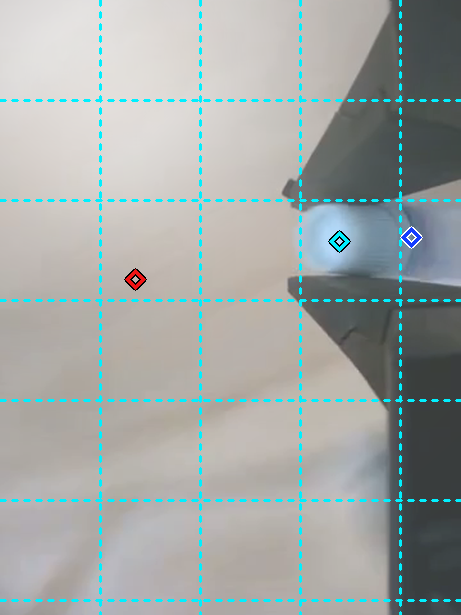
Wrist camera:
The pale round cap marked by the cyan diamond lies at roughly 8.8cm from the camera.
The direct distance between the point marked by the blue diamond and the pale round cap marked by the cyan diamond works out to 1.8cm.
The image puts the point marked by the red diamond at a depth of 20.8cm.
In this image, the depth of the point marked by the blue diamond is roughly 9.1cm.
